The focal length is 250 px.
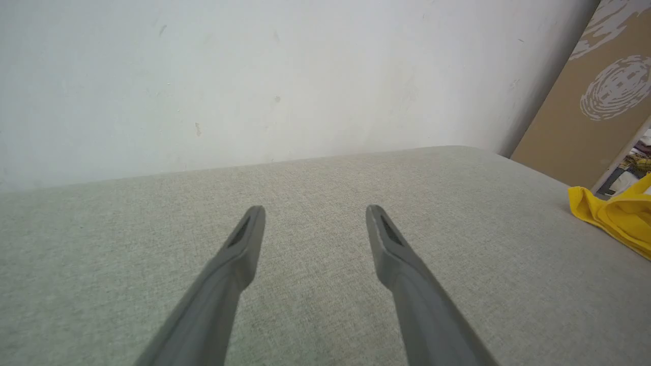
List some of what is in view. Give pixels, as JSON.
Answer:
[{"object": "garment", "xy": [618, 216]}]

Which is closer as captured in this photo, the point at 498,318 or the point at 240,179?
the point at 498,318

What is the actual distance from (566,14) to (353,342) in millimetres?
1107

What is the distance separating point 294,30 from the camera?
37.8 centimetres

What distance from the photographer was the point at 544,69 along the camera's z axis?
82.1 centimetres

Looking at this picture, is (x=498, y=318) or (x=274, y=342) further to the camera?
(x=498, y=318)

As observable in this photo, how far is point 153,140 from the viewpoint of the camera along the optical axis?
36.2 centimetres

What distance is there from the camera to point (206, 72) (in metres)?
0.350

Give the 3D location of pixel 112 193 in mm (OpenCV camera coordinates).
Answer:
(-184, 15, 214)

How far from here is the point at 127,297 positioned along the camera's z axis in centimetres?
12.8

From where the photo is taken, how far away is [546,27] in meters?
0.702

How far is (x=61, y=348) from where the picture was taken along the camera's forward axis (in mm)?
103

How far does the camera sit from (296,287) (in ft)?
0.472

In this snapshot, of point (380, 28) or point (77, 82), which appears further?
point (380, 28)

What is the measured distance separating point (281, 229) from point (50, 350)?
5.09 inches

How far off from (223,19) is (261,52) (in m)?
0.065

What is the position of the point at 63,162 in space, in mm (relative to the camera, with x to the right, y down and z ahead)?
(-346, -18, 320)

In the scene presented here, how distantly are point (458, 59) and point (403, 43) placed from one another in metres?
0.195
